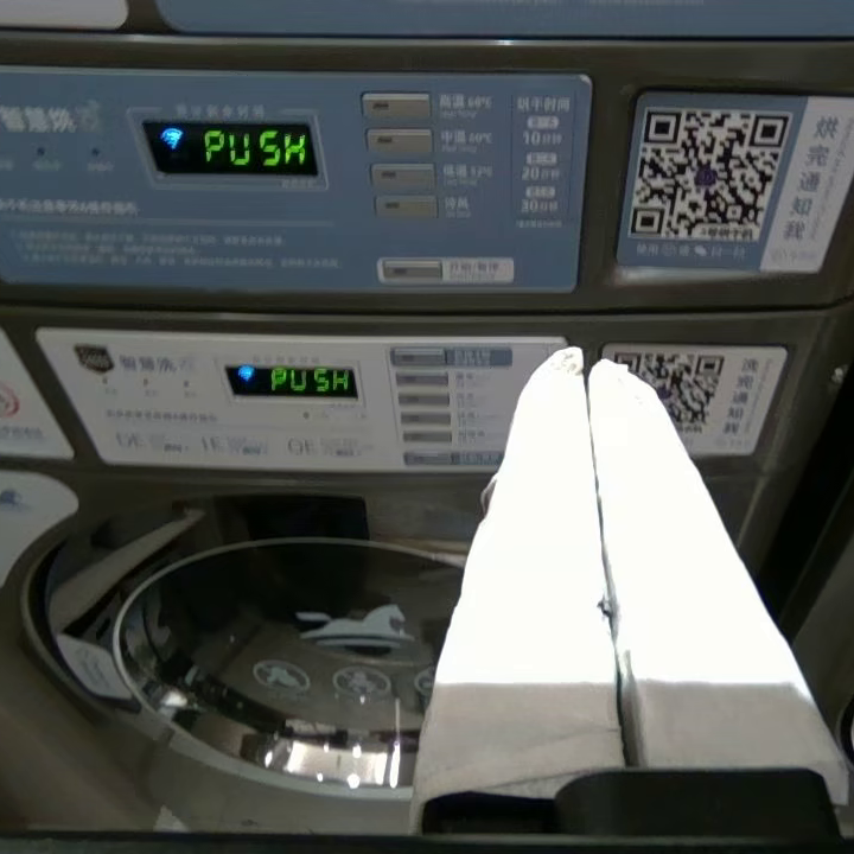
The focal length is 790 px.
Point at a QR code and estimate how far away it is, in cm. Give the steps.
Position in the image: (711, 150)
Endpoints: (636, 170), (775, 178)
Size in pixels = sqrt((775 - 636)^2 + (178 - 170)^2) = 139 px
Physical size: about 6.1 cm
Distance = focal length * physical size / size in pixels = 790 * 6.1 / 139 = 34.7 cm
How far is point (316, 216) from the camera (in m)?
0.34
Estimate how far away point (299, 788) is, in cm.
86.3
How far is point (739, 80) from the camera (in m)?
0.31
